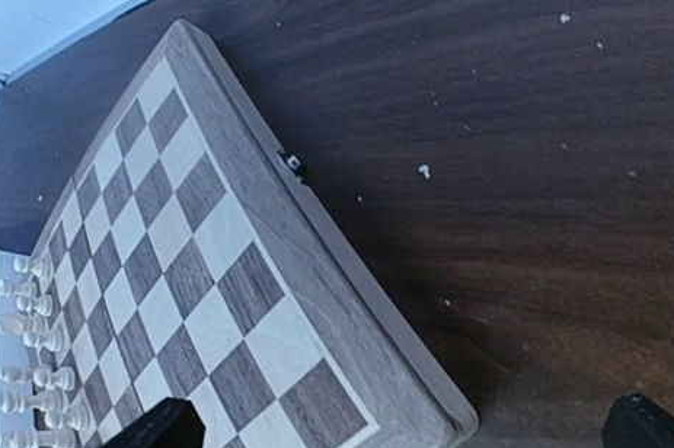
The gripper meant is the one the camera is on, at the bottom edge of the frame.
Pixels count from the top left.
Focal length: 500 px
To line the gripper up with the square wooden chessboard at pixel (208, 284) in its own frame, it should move 9 centimeters to the left and 5 centimeters down.
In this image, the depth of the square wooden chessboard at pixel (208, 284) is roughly 21 centimeters.
